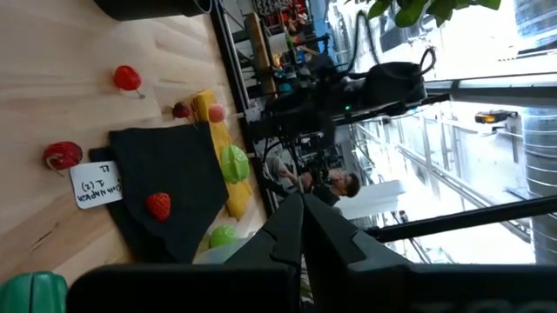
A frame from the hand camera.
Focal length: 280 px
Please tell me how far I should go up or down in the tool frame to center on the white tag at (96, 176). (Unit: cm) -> down: 3.8 cm
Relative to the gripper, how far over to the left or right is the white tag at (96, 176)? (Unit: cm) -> left: 16.4 cm
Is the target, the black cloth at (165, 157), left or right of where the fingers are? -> left
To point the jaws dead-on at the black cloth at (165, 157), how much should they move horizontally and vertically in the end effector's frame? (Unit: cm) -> left: 14.8 cm / down: 5.8 cm
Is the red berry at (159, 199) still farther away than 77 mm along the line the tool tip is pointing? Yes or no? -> yes
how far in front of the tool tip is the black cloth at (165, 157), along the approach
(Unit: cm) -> 22.0 cm
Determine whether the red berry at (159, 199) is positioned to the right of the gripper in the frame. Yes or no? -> no
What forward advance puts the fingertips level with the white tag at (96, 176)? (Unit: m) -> 0.117 m
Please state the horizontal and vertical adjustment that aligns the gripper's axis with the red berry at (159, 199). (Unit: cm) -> left: 13.4 cm / down: 8.2 cm
